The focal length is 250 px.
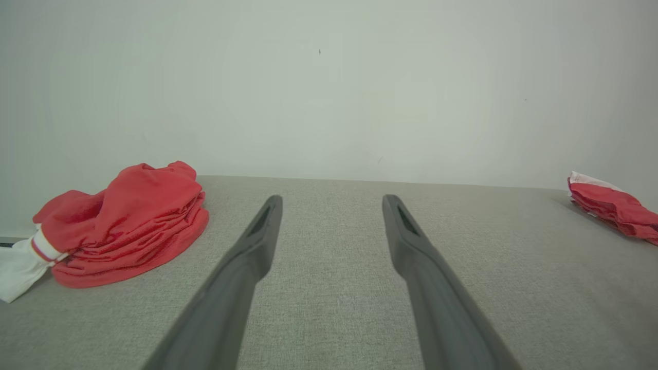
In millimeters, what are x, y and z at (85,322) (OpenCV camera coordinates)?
(-196, 119, 194)

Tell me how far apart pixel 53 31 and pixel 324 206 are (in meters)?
0.668

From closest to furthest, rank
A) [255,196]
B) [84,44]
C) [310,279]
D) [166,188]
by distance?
[310,279] → [166,188] → [255,196] → [84,44]

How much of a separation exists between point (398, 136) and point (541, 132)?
1.336 feet

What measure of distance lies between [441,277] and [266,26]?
0.591 m

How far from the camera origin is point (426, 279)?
0.068m

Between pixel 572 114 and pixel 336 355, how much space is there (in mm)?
872

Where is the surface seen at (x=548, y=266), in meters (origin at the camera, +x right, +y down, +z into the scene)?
(0.268, 0.108, 0.293)

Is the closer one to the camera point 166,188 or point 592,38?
point 166,188

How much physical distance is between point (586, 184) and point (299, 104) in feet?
1.983

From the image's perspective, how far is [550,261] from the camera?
0.300m

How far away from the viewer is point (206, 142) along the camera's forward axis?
60.0 centimetres

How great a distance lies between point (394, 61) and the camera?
57.1cm

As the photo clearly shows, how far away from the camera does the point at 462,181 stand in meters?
0.708

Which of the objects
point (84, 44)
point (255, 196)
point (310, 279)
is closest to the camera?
point (310, 279)

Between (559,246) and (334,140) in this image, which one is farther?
(334,140)

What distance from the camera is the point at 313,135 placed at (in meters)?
0.617

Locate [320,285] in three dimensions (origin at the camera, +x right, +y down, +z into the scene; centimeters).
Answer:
(-0.6, 10.4, 24.1)

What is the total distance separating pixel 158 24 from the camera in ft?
1.645

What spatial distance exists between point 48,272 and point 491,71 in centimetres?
84.8

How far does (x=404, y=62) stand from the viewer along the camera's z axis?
57.4 cm

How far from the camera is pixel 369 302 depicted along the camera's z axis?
0.229m
